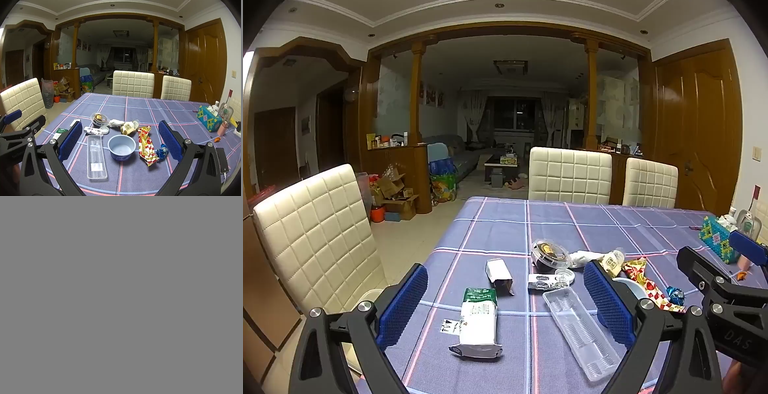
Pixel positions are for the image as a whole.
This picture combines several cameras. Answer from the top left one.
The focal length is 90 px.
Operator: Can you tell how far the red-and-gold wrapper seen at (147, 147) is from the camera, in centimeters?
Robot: 29.2 cm
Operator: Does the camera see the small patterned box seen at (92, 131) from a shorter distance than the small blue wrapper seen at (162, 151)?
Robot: no
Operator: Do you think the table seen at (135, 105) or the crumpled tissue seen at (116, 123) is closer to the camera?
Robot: the crumpled tissue
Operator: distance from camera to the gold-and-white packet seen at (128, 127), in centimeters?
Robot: 35.4 cm
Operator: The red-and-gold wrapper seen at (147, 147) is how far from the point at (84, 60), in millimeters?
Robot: 4688 mm
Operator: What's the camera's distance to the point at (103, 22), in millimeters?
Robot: 2338 mm
